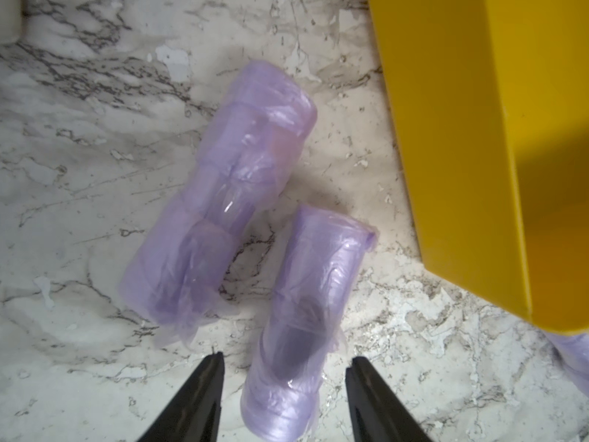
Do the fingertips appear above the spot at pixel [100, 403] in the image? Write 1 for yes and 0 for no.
1

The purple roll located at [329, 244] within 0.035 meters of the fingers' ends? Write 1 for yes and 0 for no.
0

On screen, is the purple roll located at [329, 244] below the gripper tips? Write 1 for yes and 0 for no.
0

